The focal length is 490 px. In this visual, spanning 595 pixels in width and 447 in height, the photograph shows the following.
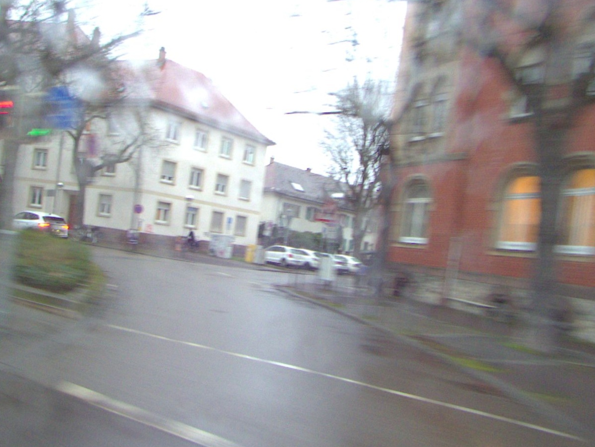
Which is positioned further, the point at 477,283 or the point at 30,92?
the point at 477,283

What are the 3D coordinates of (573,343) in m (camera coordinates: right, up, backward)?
(6.51, -2.77, -12.54)

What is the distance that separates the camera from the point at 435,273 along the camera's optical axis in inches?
727

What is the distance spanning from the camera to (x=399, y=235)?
20.7 m

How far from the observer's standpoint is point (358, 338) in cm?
957

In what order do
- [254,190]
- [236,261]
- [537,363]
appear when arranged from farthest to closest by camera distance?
[254,190] > [236,261] > [537,363]

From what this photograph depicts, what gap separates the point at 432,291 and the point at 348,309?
5.59 m

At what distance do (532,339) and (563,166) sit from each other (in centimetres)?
325

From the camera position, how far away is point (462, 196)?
18.2 meters

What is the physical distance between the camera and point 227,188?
41.1 metres

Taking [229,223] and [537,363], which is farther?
[229,223]

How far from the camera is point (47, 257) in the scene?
34.2 ft

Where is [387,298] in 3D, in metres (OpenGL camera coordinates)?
(3.40, -2.79, -19.43)

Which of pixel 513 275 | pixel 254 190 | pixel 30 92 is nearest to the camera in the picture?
pixel 30 92

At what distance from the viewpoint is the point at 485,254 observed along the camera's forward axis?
1691 cm

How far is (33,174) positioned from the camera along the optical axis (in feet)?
124

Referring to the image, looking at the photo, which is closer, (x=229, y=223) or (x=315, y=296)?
(x=315, y=296)

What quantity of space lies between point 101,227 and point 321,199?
28168 mm

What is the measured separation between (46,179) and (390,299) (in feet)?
101

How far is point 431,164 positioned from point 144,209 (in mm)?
22592

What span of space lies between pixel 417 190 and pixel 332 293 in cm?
577

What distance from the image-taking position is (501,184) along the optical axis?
1675cm

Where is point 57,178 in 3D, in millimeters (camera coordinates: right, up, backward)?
(-19248, 3549, -37352)
